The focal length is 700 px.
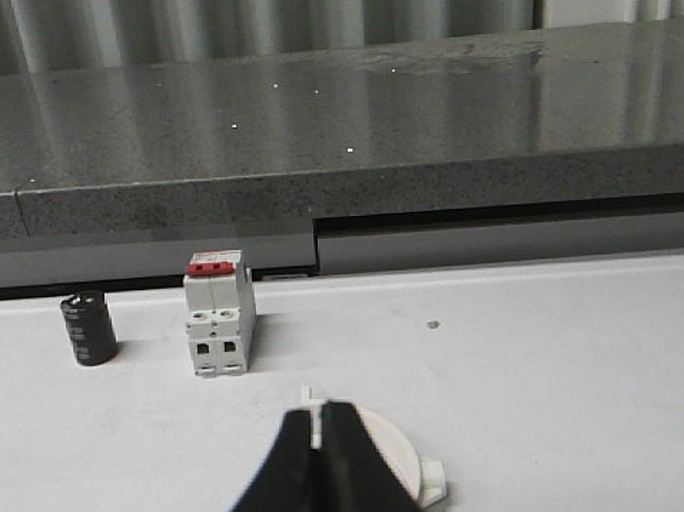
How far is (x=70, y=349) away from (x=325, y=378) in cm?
19.8

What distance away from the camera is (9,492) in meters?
0.381

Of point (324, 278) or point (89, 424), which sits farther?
point (324, 278)

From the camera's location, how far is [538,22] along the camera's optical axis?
1100 millimetres

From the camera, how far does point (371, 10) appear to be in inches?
42.56

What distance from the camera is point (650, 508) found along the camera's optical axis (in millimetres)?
340

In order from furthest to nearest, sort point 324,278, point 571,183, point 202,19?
point 202,19, point 324,278, point 571,183

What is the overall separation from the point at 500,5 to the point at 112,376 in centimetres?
86.0

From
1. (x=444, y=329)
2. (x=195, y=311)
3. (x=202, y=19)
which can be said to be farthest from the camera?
(x=202, y=19)

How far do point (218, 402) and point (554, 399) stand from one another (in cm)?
20.5

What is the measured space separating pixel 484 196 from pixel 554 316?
10.6 cm

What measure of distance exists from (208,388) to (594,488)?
238 millimetres

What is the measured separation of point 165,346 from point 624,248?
1.222 feet

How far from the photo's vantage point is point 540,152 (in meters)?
0.536

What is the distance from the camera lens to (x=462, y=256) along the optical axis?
58.7cm

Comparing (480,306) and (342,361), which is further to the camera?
(480,306)

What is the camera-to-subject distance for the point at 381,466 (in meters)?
0.090

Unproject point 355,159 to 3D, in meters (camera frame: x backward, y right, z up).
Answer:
(-0.557, 0.011, 0.076)

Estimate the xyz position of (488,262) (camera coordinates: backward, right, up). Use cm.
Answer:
(-58.9, 12.1, -0.5)

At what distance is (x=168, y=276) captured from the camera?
58.9cm

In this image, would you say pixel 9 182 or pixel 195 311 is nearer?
pixel 195 311

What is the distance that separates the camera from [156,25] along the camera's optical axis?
1109 millimetres

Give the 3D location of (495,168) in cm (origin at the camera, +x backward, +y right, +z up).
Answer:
(-53.6, 11.5, 6.6)
